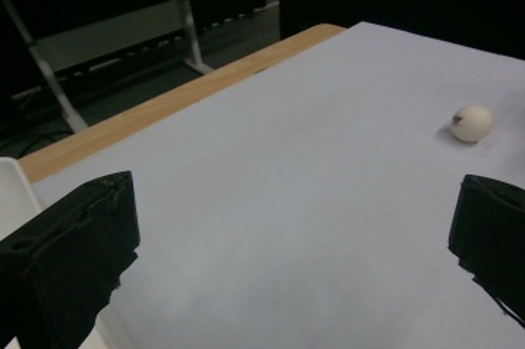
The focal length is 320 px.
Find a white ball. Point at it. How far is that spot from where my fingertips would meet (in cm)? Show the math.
Where the fingertips would meet: at (291, 194), depth ≈ 11.4 cm
White ball: at (472, 120), depth ≈ 33.3 cm
Ahead = object depth - fingertip depth = 33.3 - 11.4 = 21.9 cm
Right of the fingertips ≈ 21.0 cm
Down from the fingertips ≈ -6.3 cm
Total distance = √(ahead² + right² + down²) = √(21.9² + 21.0² + (-6.3)²) = 31.0 cm
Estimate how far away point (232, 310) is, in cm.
23.7
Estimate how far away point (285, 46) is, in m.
0.628
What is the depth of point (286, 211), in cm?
30.1
